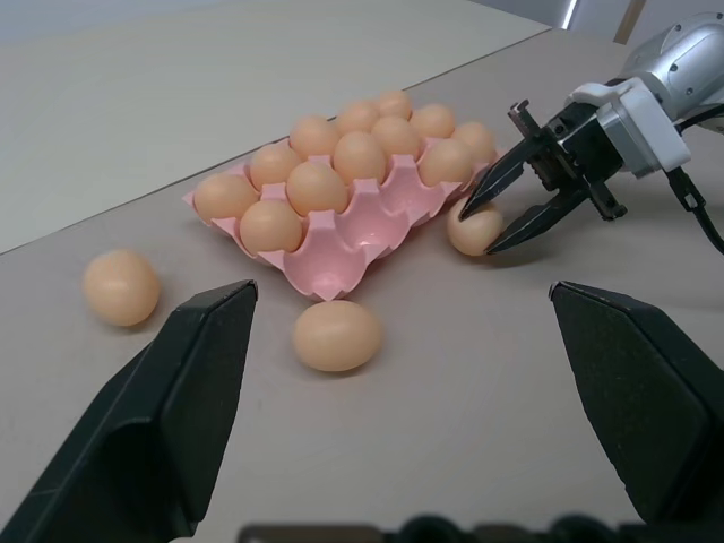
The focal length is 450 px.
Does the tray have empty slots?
Yes, a few are empty.

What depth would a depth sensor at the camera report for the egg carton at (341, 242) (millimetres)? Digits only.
281

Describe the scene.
A pink tray partly filled with brown eggs sits on a grey tabletop, with a few more eggs lying outside it. Another robot arm with a black gripper reaches in from the right and has its fingers around one of the loose eggs. The dark jaws of the camera's own gripper show at the left and right edges.

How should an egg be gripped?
Gently, with light, even pressure.

